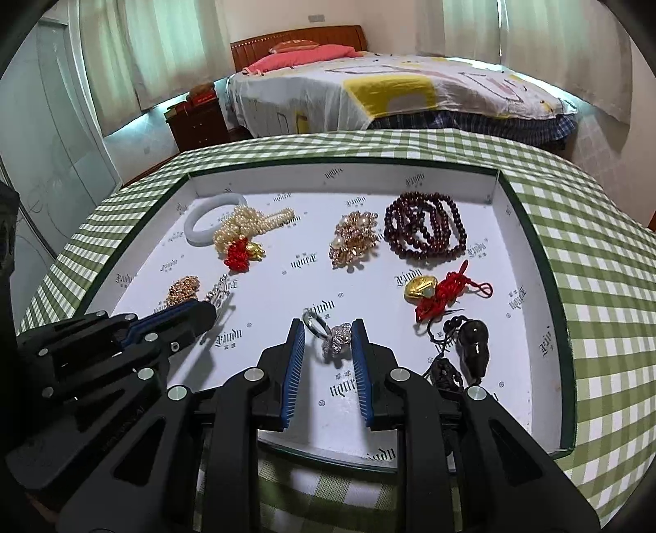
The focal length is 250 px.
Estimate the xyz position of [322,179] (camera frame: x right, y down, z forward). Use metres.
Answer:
(-0.005, -0.079, 0.225)

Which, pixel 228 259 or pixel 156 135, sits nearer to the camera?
pixel 228 259

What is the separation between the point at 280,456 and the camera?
0.314 feet

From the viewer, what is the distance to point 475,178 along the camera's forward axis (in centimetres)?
18.1

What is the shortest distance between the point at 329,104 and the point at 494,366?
51.0cm

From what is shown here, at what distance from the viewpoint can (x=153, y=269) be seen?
7.82 inches

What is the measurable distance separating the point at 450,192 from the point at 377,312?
0.132 meters

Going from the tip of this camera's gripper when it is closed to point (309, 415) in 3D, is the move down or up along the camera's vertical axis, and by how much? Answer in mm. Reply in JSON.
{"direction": "down", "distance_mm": 38}

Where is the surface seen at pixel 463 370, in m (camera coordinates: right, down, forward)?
(0.070, 0.055, 0.110)

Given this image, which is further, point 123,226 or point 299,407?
point 123,226

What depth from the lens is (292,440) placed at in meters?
0.100

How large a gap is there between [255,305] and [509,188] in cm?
20.8

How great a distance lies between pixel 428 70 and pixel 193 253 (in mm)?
830

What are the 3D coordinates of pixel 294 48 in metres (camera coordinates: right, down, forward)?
(-0.271, -1.757, 1.489)

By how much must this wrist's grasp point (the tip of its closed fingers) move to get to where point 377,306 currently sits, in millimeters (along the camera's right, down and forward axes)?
(28, -12, 16)

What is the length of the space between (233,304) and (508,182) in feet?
0.741

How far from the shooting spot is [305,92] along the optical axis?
506 millimetres

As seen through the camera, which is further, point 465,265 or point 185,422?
point 465,265

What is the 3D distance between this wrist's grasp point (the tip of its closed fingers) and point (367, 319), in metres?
0.025

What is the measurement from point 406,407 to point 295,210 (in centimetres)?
18.7

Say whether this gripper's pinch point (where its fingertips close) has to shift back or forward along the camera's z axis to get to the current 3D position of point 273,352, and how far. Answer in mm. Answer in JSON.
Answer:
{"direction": "back", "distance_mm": 36}

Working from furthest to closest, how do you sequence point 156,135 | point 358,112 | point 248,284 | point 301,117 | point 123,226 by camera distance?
point 156,135
point 301,117
point 358,112
point 123,226
point 248,284

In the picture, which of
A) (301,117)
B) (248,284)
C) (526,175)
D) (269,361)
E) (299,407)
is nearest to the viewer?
(269,361)

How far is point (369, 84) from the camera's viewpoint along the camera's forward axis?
391mm

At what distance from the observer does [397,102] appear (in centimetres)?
42.3

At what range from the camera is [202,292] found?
171 millimetres

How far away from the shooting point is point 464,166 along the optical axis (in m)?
0.179
